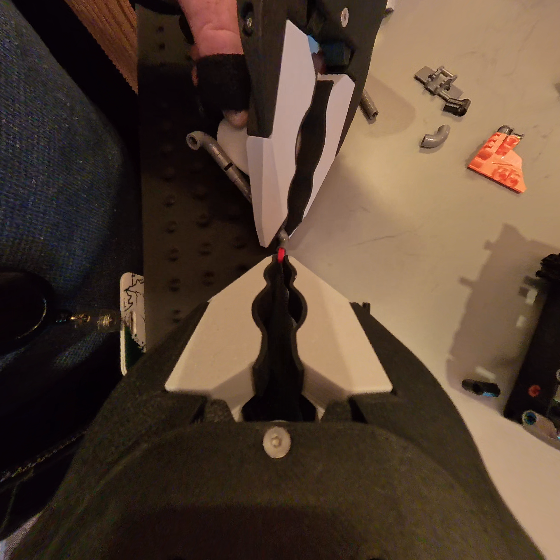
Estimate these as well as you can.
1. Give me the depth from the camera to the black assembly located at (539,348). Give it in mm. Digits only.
133
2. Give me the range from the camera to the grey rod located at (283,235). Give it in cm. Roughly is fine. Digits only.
16
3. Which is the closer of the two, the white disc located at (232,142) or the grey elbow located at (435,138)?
white disc
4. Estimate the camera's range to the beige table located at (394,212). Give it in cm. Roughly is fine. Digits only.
17
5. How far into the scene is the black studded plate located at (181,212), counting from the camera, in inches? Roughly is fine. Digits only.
7
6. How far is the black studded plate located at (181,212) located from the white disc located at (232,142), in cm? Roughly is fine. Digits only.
6
